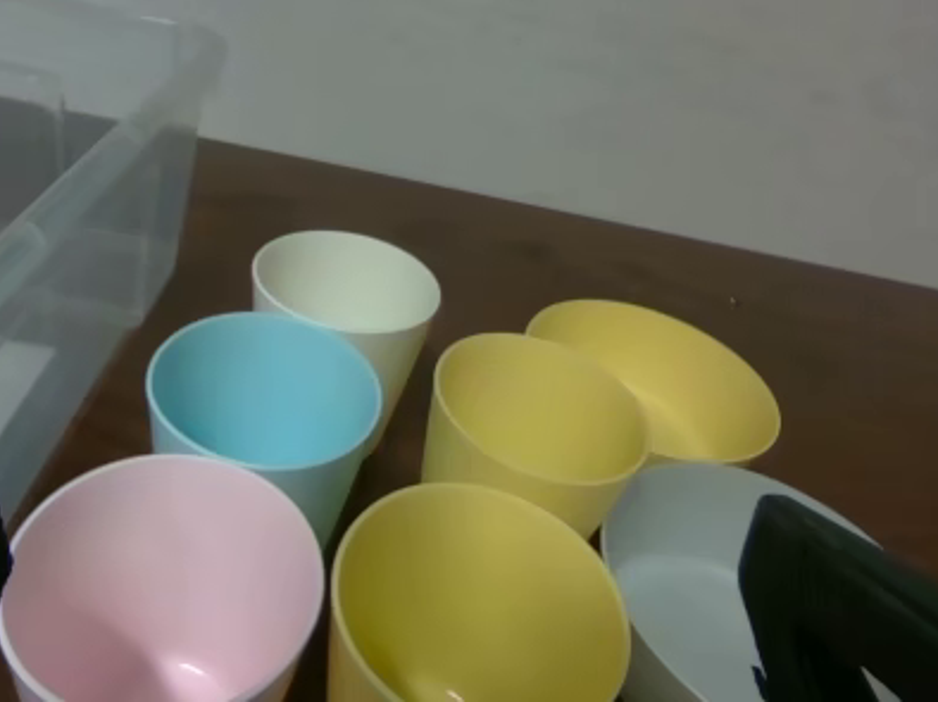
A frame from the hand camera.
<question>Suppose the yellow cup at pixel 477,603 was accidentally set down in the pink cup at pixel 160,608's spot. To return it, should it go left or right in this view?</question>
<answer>right</answer>
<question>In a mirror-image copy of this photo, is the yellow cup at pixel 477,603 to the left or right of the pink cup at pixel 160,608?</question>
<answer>left</answer>
